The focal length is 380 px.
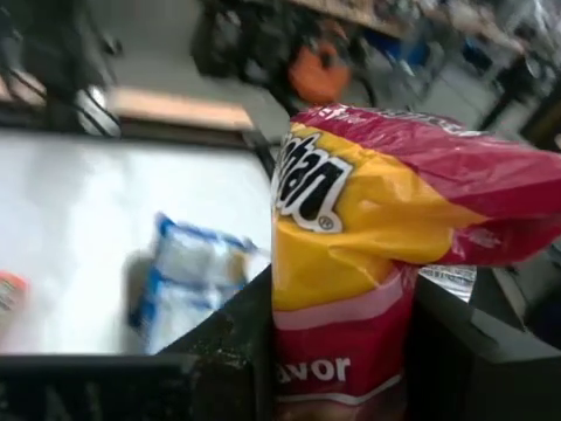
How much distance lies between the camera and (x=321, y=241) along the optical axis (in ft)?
0.226

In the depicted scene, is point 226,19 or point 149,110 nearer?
point 149,110

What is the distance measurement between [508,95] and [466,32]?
72.3 centimetres

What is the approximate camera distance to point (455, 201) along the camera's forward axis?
65 millimetres

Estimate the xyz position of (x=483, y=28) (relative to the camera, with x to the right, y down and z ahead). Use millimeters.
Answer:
(1887, -1688, 3447)

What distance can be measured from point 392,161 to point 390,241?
0.052 ft

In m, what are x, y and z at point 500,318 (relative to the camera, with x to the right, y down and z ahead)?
(1.296, 0.636, 2.166)

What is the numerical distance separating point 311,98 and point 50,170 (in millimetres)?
2649

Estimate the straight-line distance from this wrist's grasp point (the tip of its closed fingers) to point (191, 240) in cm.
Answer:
32.1

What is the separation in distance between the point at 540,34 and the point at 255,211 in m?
4.714

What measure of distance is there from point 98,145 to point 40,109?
10.1cm

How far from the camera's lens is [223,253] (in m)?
0.419

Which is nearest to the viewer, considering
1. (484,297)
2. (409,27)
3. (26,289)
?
(26,289)

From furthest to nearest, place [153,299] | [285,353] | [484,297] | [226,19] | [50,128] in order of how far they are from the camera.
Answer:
[226,19], [484,297], [50,128], [153,299], [285,353]

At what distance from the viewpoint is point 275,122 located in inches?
109.77

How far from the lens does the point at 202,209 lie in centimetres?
62.5

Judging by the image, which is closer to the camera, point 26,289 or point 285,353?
point 285,353

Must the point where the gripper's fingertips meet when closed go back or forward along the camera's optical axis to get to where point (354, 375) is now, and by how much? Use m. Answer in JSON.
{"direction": "back", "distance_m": 0.035}

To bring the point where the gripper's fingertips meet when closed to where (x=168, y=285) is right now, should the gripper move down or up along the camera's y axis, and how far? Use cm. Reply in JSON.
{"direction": "down", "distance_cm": 6.0}

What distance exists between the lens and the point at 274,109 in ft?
9.608

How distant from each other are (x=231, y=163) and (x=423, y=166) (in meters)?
0.690

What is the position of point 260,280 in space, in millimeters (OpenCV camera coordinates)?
(-5, 17, 91)

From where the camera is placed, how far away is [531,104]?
3872 millimetres

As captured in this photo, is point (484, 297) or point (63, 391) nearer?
point (63, 391)

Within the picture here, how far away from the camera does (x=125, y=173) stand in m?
0.616

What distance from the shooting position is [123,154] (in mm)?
644

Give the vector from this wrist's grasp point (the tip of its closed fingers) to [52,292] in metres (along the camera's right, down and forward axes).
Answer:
(-0.275, 0.075, 0.329)
